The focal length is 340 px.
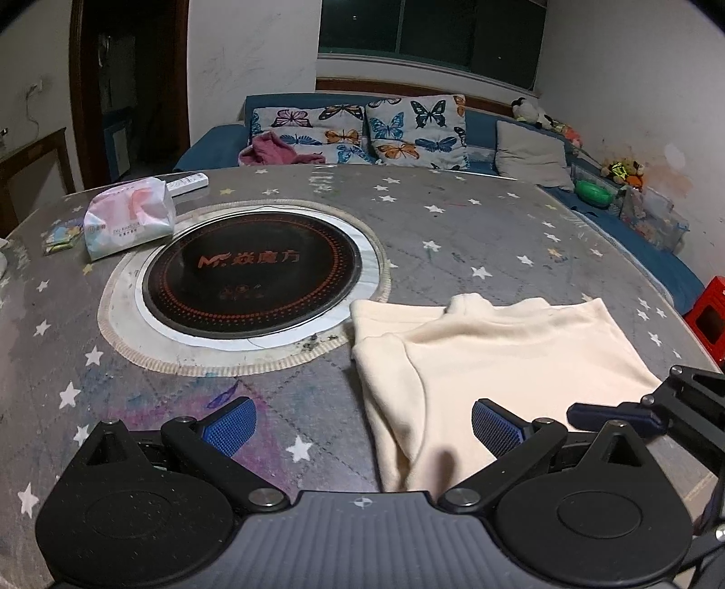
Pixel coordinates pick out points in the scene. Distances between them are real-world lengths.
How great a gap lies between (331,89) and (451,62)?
1267mm

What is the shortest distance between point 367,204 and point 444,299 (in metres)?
0.222

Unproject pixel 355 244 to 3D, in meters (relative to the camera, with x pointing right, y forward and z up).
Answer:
(-0.010, 0.383, 0.085)

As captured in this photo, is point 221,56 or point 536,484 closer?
point 536,484

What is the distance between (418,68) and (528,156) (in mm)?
1078

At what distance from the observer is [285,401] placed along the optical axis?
21.6 cm

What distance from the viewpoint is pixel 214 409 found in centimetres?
20.3

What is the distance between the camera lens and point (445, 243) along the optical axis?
0.398 m

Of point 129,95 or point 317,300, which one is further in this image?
point 129,95

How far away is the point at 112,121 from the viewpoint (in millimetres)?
1967

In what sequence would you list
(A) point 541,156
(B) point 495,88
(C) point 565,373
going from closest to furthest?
(C) point 565,373 → (A) point 541,156 → (B) point 495,88

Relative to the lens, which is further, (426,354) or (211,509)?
(426,354)

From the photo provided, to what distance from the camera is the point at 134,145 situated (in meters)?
2.549

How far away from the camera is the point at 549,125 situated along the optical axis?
1.933 meters

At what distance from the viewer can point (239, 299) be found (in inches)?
11.61

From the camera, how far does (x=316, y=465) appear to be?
0.604 feet

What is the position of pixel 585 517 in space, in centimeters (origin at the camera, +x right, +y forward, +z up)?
(4.2, 4.5, -3.8)

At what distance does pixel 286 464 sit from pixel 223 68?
2118 millimetres

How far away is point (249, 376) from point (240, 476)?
171 millimetres

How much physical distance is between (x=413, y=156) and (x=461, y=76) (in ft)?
4.021

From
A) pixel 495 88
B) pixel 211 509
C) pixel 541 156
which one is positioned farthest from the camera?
pixel 495 88

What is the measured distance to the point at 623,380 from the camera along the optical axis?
0.224 metres

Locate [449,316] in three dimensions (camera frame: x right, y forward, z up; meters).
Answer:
(0.066, 0.256, 0.001)
